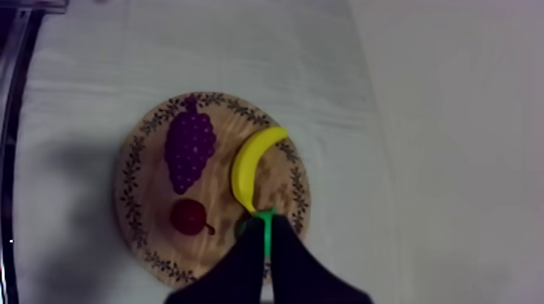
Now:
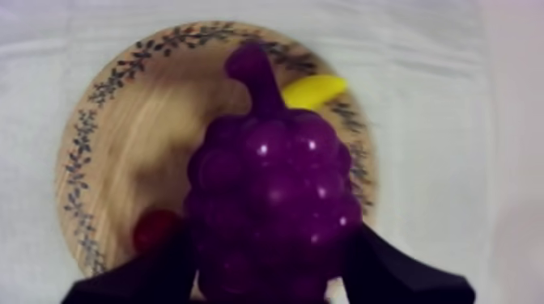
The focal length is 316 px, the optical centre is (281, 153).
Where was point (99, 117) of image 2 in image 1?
[146, 141]
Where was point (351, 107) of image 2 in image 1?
[290, 146]
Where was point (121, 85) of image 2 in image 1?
[160, 123]
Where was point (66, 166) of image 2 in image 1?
[123, 171]
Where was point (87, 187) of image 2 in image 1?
[137, 185]
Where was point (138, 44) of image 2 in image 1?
[170, 100]
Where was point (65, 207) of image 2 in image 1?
[121, 198]
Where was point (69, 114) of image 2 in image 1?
[123, 138]
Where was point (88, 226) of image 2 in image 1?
[136, 212]
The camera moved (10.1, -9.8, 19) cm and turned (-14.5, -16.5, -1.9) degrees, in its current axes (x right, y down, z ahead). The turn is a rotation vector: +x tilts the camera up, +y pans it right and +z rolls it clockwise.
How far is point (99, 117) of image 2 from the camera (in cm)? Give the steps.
In image 1: (146, 141)
Lens distortion: too large to triangulate
Depth: about 25.0 cm
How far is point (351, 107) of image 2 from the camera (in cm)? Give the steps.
In image 1: (290, 146)
Lens distortion: small
Without the rotation = (290, 146) rotated by (14.5, 16.5, 1.9) degrees = (389, 63)
Parallax in y = 63 - 107 = -44 px
Pixels from centre = 63 - 153 = -90 px
Depth = (focal length * move down - pixels from centre * move ahead) / parallax = (316 * (-9.8) - (-90) * 19) / (-44) = (-3096.8 - (-1710)) / (-44) = -1386.8 / (-44) = 31.5 cm
